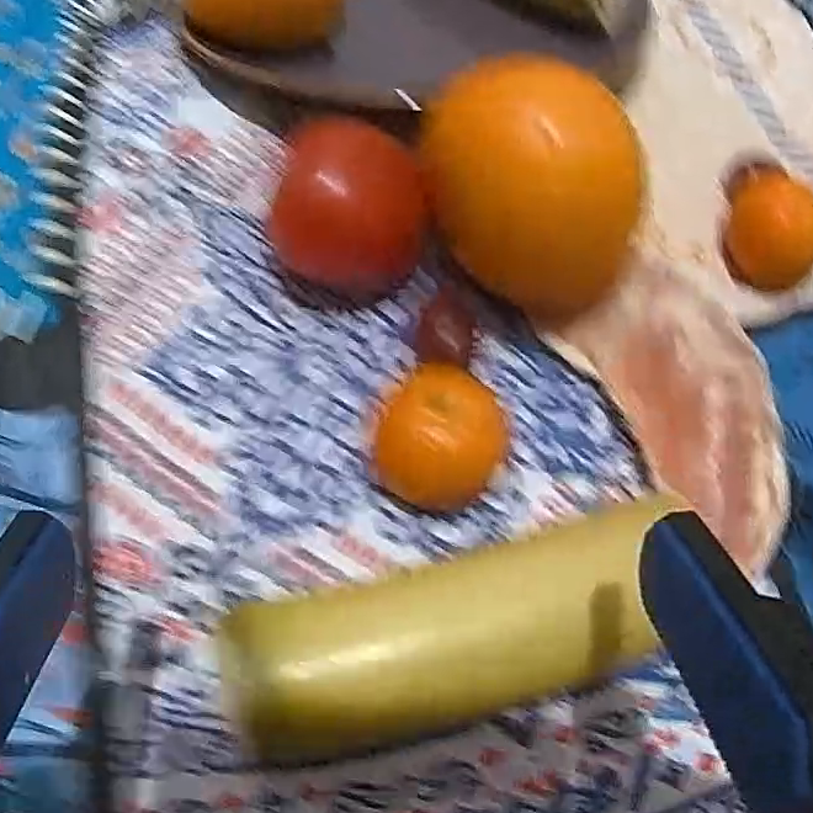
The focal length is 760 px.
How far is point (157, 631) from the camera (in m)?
0.162
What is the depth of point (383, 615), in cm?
14.1
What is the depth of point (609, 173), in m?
0.177
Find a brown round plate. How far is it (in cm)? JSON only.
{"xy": [409, 31], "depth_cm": 28.9}
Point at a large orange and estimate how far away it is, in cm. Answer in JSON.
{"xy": [532, 159], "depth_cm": 17.5}
